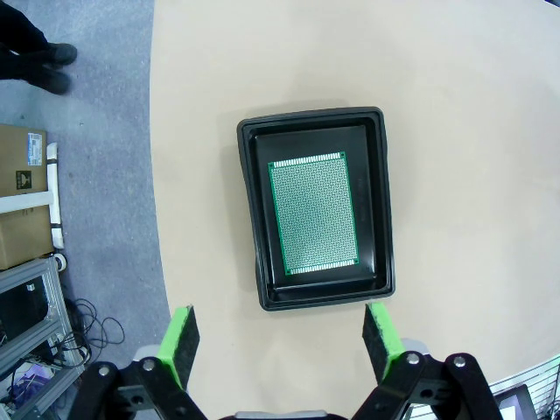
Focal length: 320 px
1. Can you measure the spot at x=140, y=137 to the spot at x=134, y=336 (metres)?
~0.892 metres
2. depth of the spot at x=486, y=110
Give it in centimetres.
I'd say 30.7 centimetres.
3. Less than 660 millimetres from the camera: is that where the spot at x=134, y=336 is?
No.
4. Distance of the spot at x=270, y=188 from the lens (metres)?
Somewhere near 0.319 metres.
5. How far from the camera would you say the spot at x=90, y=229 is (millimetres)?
It's about 1212 millimetres away.
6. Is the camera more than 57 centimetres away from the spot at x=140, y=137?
Yes.
